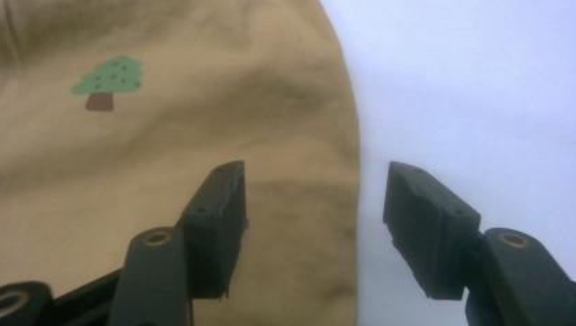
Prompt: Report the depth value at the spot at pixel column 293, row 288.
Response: Somewhere near 0.116 meters.

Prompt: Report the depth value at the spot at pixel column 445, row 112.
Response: Somewhere near 0.157 meters.

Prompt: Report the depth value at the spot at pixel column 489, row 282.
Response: Somewhere near 0.059 meters.

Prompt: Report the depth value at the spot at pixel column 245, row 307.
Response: Somewhere near 0.107 meters.

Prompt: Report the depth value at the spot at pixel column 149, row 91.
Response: Somewhere near 0.128 meters.

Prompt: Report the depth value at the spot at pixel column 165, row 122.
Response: Somewhere near 0.128 meters.

